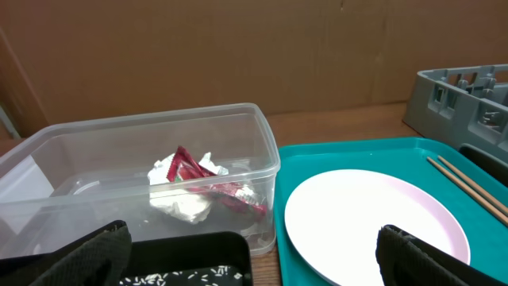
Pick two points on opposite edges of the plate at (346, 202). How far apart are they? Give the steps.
Real span ≈ 18.3 cm
Opposite edges: (286, 228), (461, 228)
Span in the image = 461 - 286 = 175 px
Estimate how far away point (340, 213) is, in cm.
32.0
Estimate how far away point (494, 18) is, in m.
0.557
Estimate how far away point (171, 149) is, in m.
0.415
